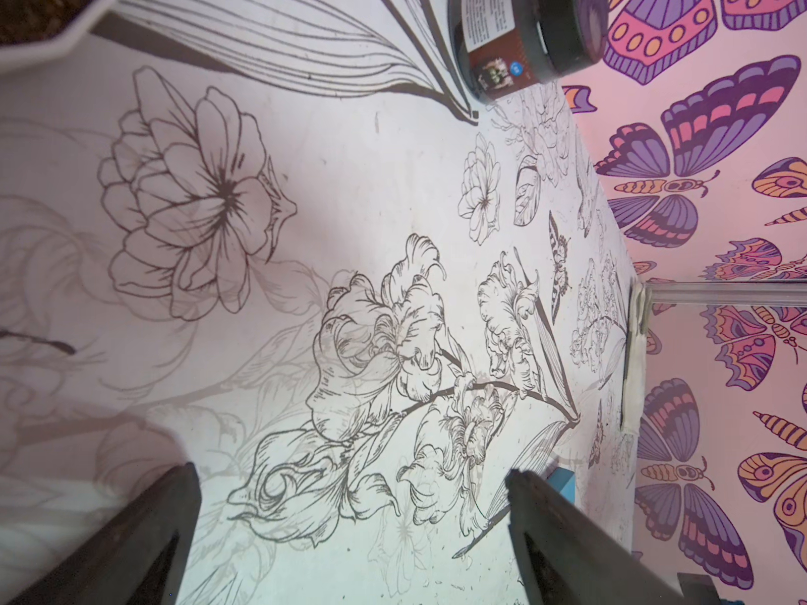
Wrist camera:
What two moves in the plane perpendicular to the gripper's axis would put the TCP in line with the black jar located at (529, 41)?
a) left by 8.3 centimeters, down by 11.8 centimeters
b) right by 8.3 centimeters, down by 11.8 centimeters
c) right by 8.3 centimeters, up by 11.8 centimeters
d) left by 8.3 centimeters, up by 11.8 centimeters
c
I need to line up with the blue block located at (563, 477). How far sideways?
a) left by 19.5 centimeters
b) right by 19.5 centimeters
b
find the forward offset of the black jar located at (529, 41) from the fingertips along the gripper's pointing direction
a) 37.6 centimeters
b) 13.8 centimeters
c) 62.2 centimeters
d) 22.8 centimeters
b
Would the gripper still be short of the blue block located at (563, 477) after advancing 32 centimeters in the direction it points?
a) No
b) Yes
a
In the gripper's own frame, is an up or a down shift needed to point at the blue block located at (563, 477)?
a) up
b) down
b
